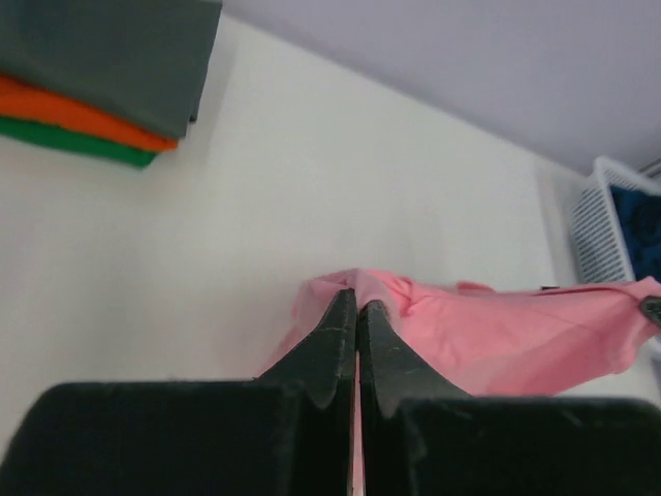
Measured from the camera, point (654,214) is 80.4 centimetres away.
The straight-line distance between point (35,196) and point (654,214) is 96.6 centimetres.
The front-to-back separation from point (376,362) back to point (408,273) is 50.3 centimetres.
